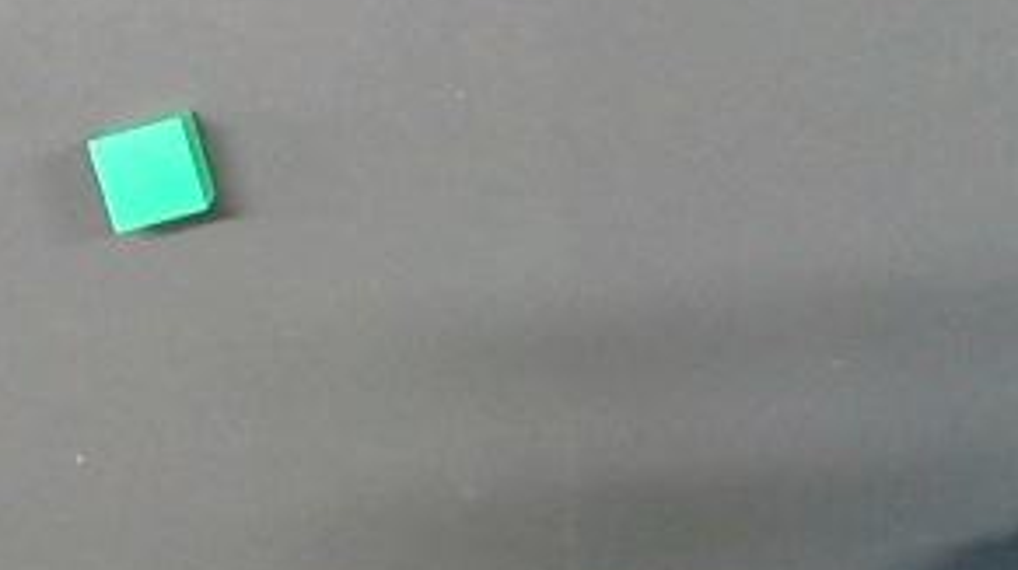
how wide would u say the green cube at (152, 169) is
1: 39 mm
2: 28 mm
1: 39 mm

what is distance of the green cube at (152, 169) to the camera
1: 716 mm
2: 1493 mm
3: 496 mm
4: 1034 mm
3: 496 mm

